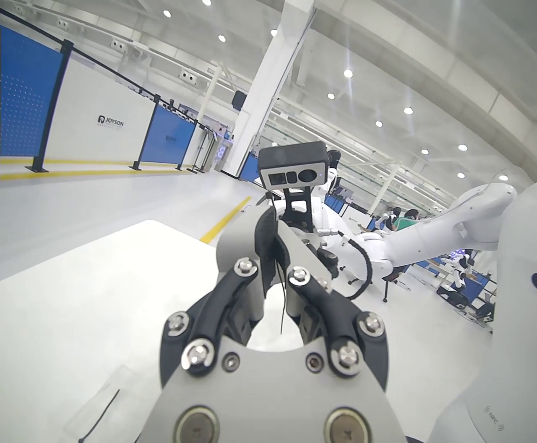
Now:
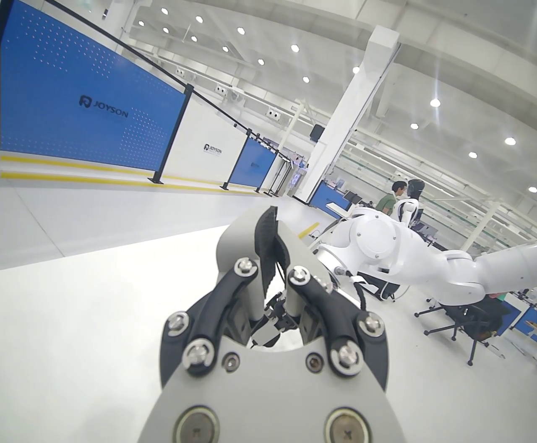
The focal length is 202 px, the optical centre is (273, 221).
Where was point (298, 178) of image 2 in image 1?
[224, 150]
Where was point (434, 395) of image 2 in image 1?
hidden
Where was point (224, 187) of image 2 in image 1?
[134, 167]
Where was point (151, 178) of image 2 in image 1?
[29, 166]
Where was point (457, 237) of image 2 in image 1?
[368, 196]
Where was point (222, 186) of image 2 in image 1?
[133, 165]
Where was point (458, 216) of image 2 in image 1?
[368, 178]
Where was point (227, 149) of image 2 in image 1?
[130, 120]
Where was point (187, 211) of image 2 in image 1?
[89, 203]
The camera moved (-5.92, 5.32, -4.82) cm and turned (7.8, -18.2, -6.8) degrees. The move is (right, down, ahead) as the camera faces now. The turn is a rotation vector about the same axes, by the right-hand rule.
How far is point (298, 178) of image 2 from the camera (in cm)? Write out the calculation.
Same point in image 1: (224, 150)
Lens distortion: small
Corrected for the turn = (224, 150) rotated by (-7.8, 18.2, 6.8) degrees = (296, 180)
Disparity in x = 296 - 298 = -2 px, too small to triangulate
Depth by eye ~ 502.6 cm
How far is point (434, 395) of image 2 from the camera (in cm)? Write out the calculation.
Same point in image 1: hidden, so can't triangulate
Depth by eye ~ 132.4 cm
